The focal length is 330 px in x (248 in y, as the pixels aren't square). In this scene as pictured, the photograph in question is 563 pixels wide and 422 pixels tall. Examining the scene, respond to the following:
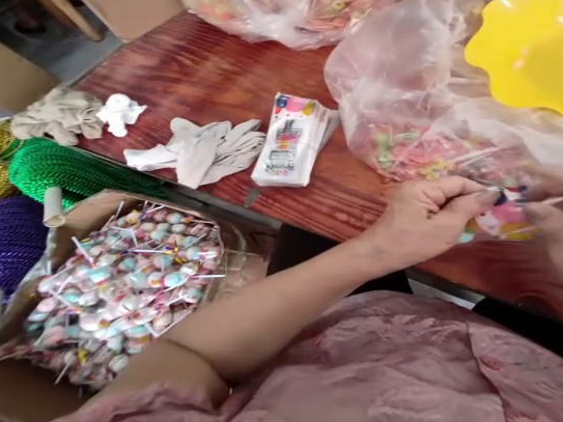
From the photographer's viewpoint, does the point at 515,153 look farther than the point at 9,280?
No

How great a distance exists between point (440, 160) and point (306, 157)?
0.155m

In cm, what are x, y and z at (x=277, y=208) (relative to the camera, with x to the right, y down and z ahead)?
(-0.3, -0.6, 40.2)

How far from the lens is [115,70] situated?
559mm

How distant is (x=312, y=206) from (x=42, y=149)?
2.671 feet

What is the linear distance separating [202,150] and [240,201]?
9.5 centimetres

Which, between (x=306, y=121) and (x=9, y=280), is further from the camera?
(x=9, y=280)

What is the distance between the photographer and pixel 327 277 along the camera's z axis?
269mm

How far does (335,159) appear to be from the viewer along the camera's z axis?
1.321ft

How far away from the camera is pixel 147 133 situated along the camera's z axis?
496 mm

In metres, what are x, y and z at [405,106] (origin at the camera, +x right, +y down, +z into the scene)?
(0.130, -0.145, 0.310)

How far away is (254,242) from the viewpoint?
0.742 metres

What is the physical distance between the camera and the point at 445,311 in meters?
0.339

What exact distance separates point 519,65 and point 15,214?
3.735ft

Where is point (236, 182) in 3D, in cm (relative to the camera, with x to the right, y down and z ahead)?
(-5.6, -5.2, 43.1)

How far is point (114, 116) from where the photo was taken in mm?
487

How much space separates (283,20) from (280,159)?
29.7 cm

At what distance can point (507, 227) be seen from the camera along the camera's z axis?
23.5 cm

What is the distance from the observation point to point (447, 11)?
279mm

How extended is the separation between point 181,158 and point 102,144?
18.0cm
